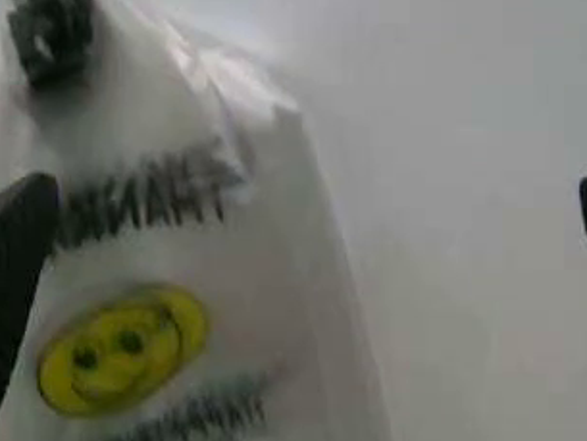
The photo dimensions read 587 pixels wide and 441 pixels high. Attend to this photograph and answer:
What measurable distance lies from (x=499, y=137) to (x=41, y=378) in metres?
0.358

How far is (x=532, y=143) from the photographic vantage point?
457 mm

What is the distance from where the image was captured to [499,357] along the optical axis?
1.621 feet

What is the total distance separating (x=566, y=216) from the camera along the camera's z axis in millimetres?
469

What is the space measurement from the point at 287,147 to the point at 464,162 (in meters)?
0.131

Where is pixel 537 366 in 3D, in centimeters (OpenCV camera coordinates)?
(18.5, 8.3, 49.5)

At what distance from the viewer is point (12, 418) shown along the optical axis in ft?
1.482

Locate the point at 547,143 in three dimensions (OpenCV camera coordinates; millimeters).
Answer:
(180, -41, 457)

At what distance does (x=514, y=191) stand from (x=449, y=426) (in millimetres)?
148

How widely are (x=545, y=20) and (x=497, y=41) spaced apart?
0.109ft

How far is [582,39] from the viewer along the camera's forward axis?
0.441 m

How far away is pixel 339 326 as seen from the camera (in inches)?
18.72

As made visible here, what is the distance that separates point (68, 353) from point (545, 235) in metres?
0.358

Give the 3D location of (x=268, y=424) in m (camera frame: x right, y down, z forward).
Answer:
(-0.021, 0.119, 0.495)

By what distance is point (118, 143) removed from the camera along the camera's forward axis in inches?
17.76

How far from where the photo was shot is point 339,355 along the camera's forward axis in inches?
19.00

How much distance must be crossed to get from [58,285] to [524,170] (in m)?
0.345

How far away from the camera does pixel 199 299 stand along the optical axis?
47.5cm
